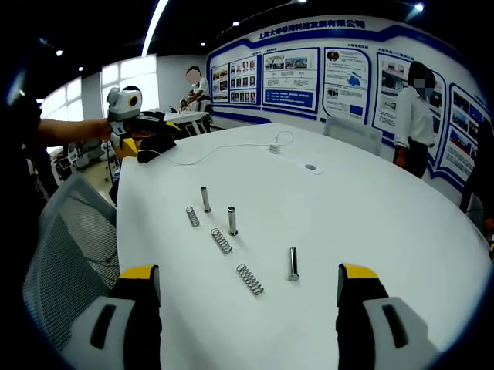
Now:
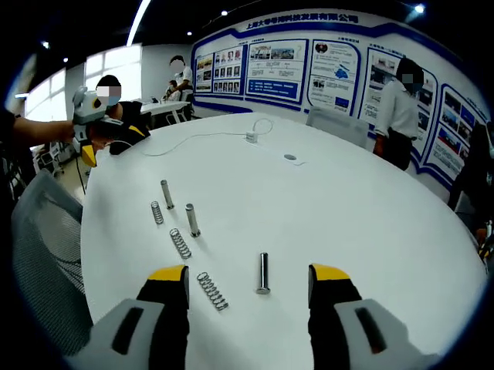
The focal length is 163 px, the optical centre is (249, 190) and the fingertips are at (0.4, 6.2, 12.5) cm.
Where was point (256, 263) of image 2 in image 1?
[286, 256]
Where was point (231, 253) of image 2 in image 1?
[265, 249]
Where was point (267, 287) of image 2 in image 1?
[297, 274]
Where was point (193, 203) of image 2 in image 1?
[233, 206]
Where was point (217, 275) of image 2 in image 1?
[254, 266]
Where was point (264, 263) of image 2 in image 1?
[293, 256]
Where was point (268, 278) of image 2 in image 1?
[297, 268]
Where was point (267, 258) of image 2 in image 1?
[295, 252]
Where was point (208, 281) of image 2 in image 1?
[247, 271]
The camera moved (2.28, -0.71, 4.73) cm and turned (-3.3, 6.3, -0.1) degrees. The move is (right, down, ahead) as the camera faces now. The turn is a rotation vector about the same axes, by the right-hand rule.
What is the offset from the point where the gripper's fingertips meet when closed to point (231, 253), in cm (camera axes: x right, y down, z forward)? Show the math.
Same point in image 1: (265, 249)
Lens distortion: too large to triangulate
Estimated depth ~ 21.7 cm
Right of the camera ~ -2.5 cm
Down from the camera ~ 9.0 cm
From the fingertips = (right, down, depth) - fingertips = (-2.5, 9.0, 21.7) - (0.4, 6.2, 12.5) = (-2.9, 2.8, 9.2) cm
If I closed now, would that point be between the fingertips? no
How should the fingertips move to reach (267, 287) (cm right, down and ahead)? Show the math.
Same point in image 1: (297, 274)
Lens distortion: large, but it mostly cancels out here
With the camera's turn undone = (297, 274) rotated by (3.3, -6.3, 0.1) degrees = (277, 261)
Disparity in y = 261 - 287 = -26 px
Pixels from centre = 261 - 190 = 71 px
Depth = (focal length * move down - pixels from centre * move ahead) / disparity = (163 * (-0.71) - 71 * 4.73) / (-26) = (-115.73 - 335.83) / (-26) = -451.56 / (-26) = 17.4 cm
Right of the camera ~ 2.2 cm
Down from the camera ~ 11.9 cm
From the fingertips = (right, down, depth) - fingertips = (2.2, 11.9, 17.4) - (0.4, 6.2, 12.5) = (1.8, 5.7, 4.9) cm
If I closed now, would that point be between the fingertips? no
